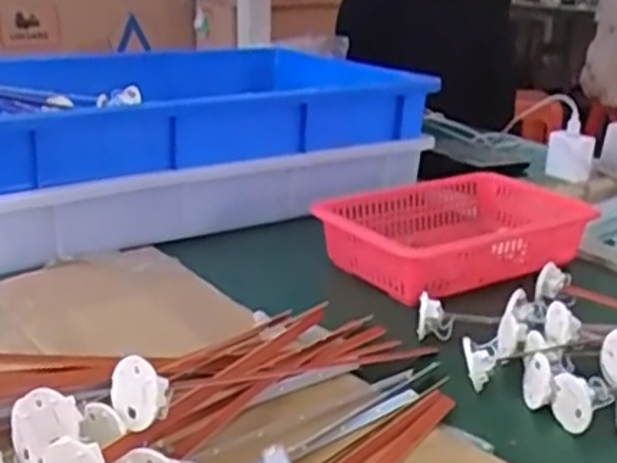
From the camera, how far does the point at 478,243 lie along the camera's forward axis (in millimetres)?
730

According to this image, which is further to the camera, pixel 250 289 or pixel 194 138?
pixel 250 289

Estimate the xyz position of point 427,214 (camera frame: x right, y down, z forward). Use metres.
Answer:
(0.129, -0.018, 0.885)

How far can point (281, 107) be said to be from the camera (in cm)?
84.7

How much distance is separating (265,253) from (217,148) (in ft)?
0.424

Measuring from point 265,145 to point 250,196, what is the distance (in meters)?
0.059

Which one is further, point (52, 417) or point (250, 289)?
point (250, 289)

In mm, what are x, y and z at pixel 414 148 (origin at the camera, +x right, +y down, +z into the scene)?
(127, -98, 974)

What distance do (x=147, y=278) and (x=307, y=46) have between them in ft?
2.008

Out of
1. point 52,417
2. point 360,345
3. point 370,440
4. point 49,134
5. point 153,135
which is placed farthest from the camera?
point 153,135

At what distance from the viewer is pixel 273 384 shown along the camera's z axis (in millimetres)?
554

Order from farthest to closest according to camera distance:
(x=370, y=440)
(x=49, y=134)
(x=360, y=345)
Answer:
(x=49, y=134)
(x=360, y=345)
(x=370, y=440)

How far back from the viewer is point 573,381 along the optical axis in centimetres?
54.2

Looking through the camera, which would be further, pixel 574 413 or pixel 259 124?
pixel 259 124

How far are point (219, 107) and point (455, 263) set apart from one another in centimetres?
27.5

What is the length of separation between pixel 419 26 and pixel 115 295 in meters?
0.894

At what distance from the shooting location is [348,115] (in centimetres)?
90.9

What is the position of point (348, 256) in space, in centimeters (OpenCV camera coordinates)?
(4.0, 2.5, 81.3)

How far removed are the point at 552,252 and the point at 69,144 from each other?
0.464 meters

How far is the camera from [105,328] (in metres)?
0.688

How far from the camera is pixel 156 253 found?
775 mm

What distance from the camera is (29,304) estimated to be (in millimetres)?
668

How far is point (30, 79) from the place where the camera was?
2.952 feet
